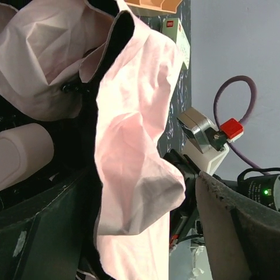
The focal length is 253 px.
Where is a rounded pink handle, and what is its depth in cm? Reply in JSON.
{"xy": [14, 156], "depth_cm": 14.0}
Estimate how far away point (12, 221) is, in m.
0.071
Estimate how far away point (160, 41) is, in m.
0.178
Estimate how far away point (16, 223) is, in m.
0.069
